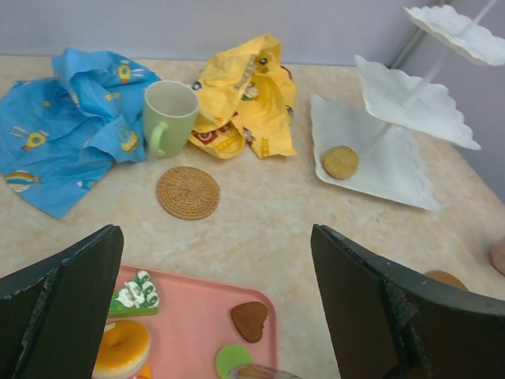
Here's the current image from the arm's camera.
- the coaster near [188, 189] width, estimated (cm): 9.6
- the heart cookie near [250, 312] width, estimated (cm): 4.3
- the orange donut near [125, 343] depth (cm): 34.5
